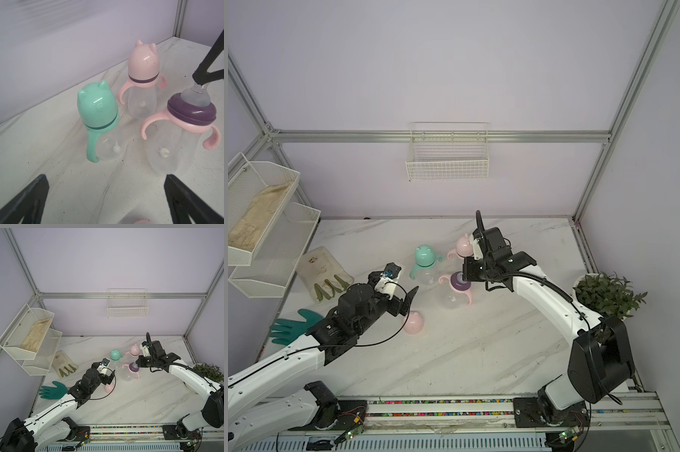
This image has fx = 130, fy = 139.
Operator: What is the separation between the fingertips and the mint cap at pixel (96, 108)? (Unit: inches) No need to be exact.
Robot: ~4 in
